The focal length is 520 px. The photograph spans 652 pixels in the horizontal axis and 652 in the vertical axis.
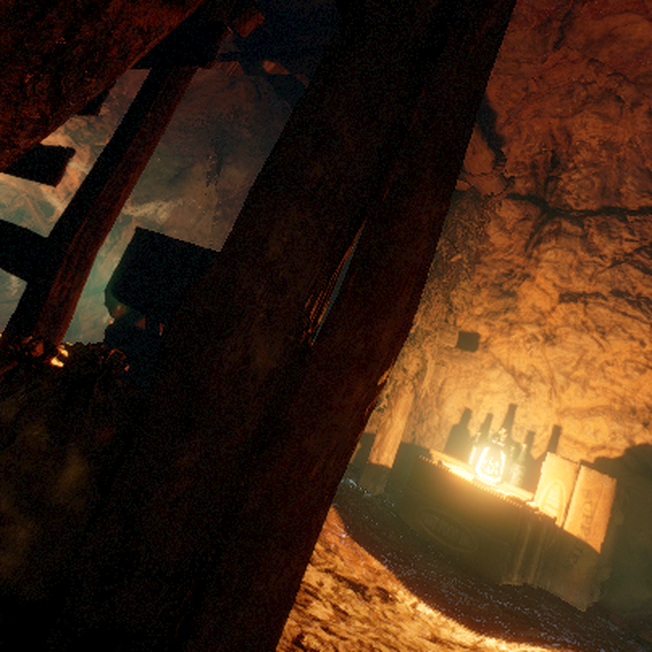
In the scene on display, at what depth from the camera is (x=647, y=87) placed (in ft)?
15.2

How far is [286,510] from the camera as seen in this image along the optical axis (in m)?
1.34

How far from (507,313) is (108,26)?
17.8 feet

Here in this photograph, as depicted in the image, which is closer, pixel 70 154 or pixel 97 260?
pixel 70 154

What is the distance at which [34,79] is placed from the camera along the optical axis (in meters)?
1.34

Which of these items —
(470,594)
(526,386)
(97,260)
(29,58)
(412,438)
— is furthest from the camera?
(97,260)

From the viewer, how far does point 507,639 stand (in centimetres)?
313

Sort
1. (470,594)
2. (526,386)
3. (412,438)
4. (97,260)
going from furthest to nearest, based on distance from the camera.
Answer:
(97,260)
(412,438)
(526,386)
(470,594)

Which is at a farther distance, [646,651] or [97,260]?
[97,260]

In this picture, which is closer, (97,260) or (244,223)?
(244,223)

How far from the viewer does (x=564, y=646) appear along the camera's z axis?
312 cm

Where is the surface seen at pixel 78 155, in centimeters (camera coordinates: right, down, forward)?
(-495, -342, 992)

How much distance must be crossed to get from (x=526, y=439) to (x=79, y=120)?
8601 millimetres

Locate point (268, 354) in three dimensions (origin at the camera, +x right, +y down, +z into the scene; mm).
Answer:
(-149, 66, 1370)

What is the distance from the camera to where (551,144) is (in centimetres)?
567

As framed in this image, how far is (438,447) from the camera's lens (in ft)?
21.1

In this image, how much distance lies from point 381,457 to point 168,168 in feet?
23.1

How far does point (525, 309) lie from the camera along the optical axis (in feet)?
19.3

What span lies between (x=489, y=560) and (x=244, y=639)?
3.50 meters

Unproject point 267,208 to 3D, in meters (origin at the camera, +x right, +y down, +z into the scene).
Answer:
(-0.16, -0.32, 1.36)

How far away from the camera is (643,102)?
4798mm

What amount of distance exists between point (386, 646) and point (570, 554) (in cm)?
291

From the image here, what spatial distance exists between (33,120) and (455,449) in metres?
5.80
